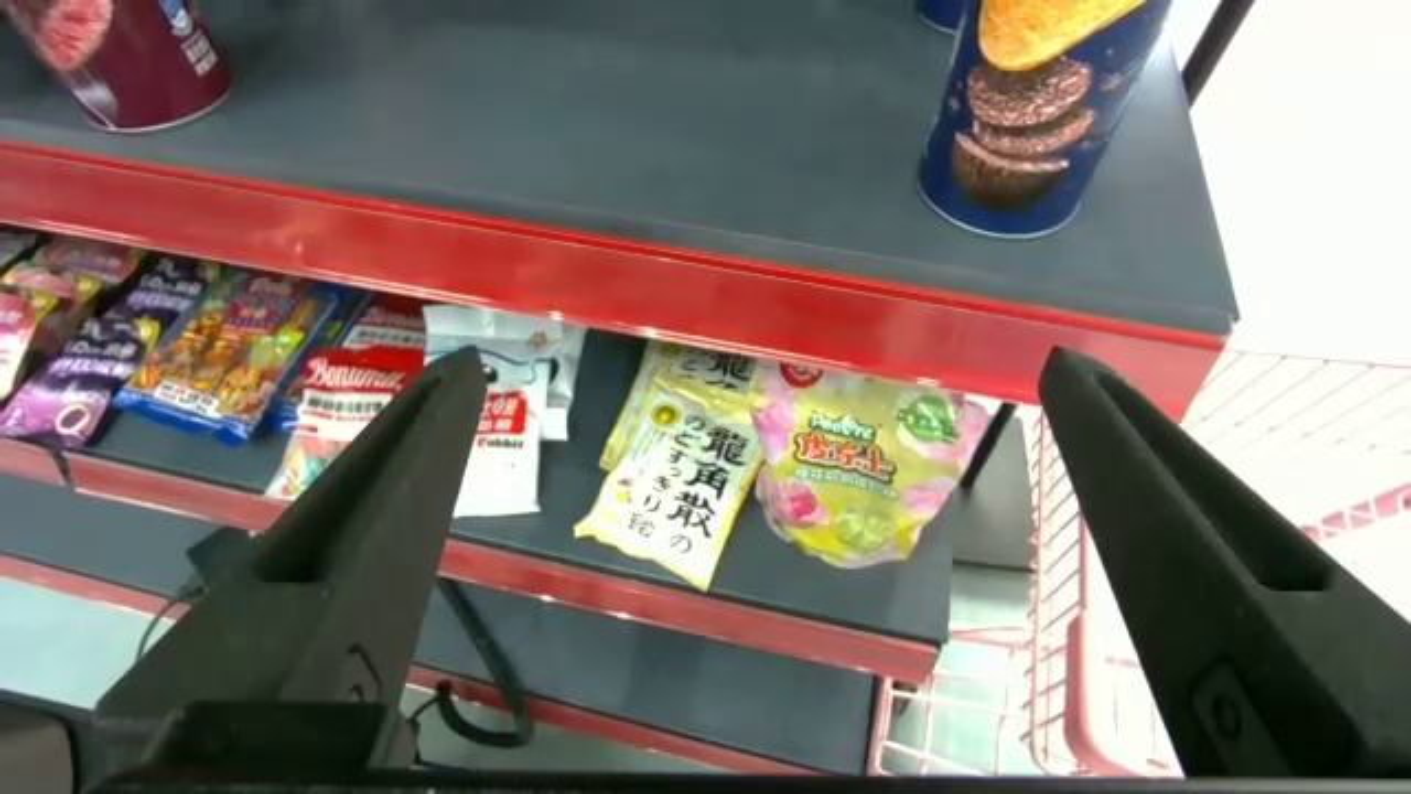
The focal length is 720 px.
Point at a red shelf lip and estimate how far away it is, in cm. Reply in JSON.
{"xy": [889, 329], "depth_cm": 28.6}
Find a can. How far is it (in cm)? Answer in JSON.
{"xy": [1050, 54], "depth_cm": 22.6}
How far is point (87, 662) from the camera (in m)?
1.090
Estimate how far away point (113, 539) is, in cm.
106.4
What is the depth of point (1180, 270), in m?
0.274
